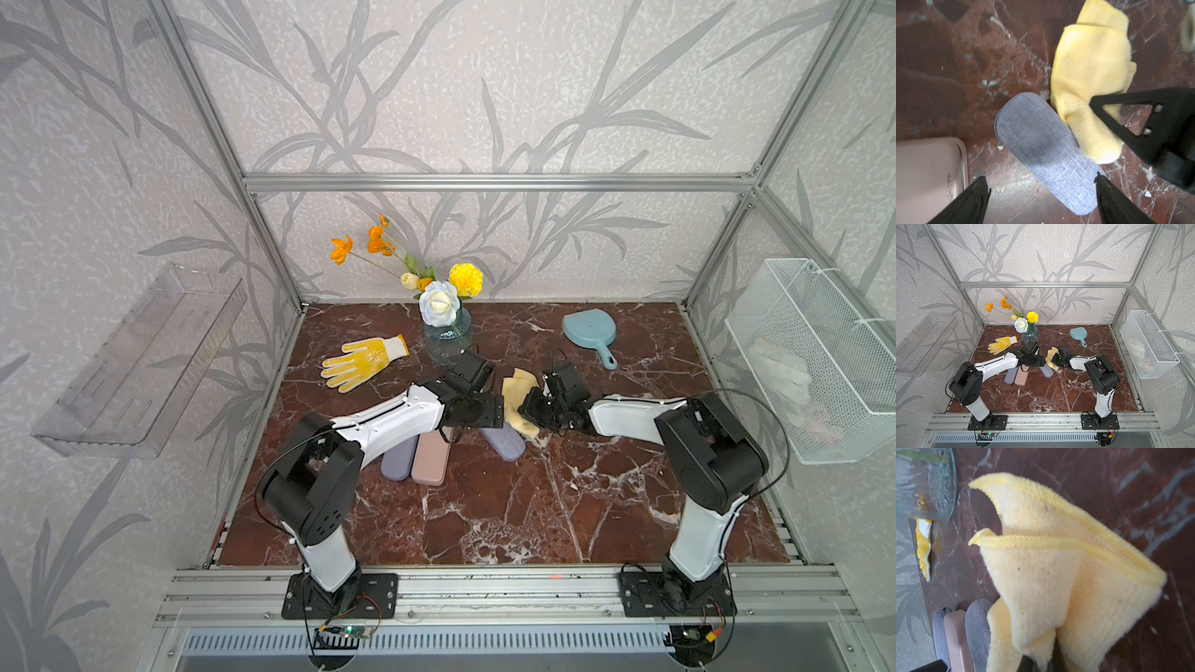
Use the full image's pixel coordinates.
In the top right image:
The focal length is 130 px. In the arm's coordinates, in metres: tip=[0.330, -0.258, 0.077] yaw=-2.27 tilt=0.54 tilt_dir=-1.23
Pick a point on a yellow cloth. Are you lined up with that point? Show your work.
Yellow cloth: at (1091, 67)
Going straight down, the gripper lands at: (1030, 161)
Error right in the image ≈ 0.071 m
Error up in the image ≈ 0.097 m
Image right, in the arm's axes = (cos(yaw), sin(yaw)) = (cos(-2.27), sin(-2.27)) = (-0.644, -0.765)
Image up, in the arm's axes = (-sin(yaw), cos(yaw)) = (0.765, -0.644)
Move = error right · image right + error up · image up = 0.071 · (-0.644, -0.765) + 0.097 · (0.765, -0.644) = (0.028, -0.117) m
New position = tip + move = (0.330, -0.258) + (0.028, -0.117) = (0.358, -0.375) m
Distance to move = √(0.028² + (-0.117)²) = 0.120 m
Lined up (within 0.02 m)? 0.120 ≥ 0.02, so no
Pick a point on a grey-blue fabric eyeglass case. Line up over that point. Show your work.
Grey-blue fabric eyeglass case: at (1041, 145)
Going straight down, the gripper lands at: (1030, 161)
Error right in the image ≈ 0.011 m
Error up in the image ≈ 0.017 m
Image right, in the arm's axes = (cos(yaw), sin(yaw)) = (cos(-2.27), sin(-2.27)) = (-0.644, -0.765)
Image up, in the arm's axes = (-sin(yaw), cos(yaw)) = (0.765, -0.644)
Move = error right · image right + error up · image up = 0.011 · (-0.644, -0.765) + 0.017 · (0.765, -0.644) = (0.006, -0.019) m
New position = tip + move = (0.330, -0.258) + (0.006, -0.019) = (0.336, -0.277) m
Distance to move = √(0.006² + (-0.019)²) = 0.01992 m
Lined up already (within 0.02 m)? 0.01992 < 0.02, so yes
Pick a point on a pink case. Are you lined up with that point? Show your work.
Pink case: at (911, 174)
Going straight down, the gripper lands at: (1030, 161)
Error right in the image ≈ -0.101 m
Error up in the image ≈ 0.001 m
Image right, in the arm's axes = (cos(yaw), sin(yaw)) = (cos(-2.27), sin(-2.27)) = (-0.644, -0.765)
Image up, in the arm's axes = (-sin(yaw), cos(yaw)) = (0.765, -0.644)
Move = error right · image right + error up · image up = -0.101 · (-0.644, -0.765) + 0.001 · (0.765, -0.644) = (0.066, 0.077) m
New position = tip + move = (0.330, -0.258) + (0.066, 0.077) = (0.396, -0.181) m
Distance to move = √(0.066² + 0.077²) = 0.101 m
Lined up (within 0.02 m)? 0.101 ≥ 0.02, so no
